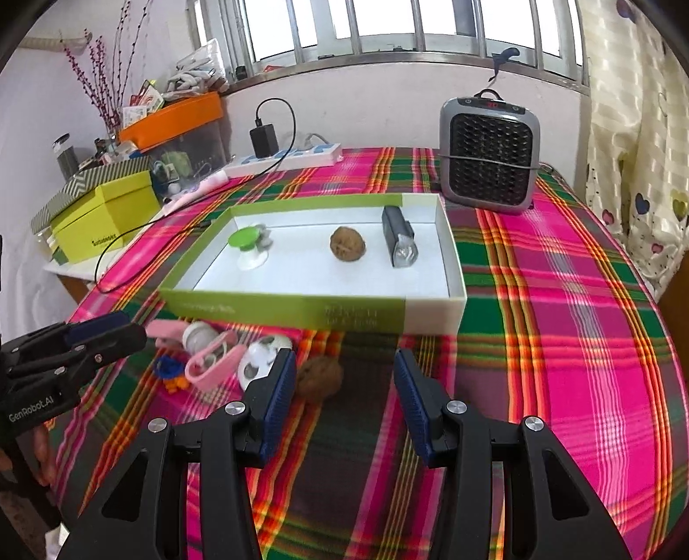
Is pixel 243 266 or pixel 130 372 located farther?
pixel 243 266

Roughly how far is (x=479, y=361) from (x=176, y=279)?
0.840 ft

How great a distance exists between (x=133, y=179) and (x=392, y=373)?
0.56 meters

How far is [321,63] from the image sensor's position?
0.47 meters

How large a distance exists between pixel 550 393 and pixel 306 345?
0.17 metres

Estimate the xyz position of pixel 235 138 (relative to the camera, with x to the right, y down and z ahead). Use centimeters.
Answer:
(-29.8, -39.0, 62.9)

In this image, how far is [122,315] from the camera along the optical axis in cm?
15.3

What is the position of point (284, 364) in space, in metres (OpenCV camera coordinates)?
(-0.024, 0.034, 0.103)

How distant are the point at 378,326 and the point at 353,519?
0.389 feet

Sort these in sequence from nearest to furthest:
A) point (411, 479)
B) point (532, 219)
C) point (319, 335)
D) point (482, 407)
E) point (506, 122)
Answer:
1. point (411, 479)
2. point (482, 407)
3. point (319, 335)
4. point (506, 122)
5. point (532, 219)

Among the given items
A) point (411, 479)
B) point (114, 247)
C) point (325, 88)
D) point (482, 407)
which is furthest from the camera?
point (325, 88)

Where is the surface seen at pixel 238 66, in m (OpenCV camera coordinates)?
(-0.274, -0.562, 0.503)

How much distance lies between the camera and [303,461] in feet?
0.40

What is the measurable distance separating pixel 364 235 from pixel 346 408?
0.17 m

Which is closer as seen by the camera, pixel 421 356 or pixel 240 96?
pixel 421 356

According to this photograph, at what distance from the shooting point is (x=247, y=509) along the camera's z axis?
1.67 inches

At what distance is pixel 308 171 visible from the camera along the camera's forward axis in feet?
1.48

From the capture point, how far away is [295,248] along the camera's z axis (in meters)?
0.27

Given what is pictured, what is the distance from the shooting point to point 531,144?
206 mm

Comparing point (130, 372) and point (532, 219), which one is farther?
point (532, 219)

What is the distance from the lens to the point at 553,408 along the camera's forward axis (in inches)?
4.51

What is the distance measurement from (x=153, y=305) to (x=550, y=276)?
1.295 feet

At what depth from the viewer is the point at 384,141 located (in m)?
0.56
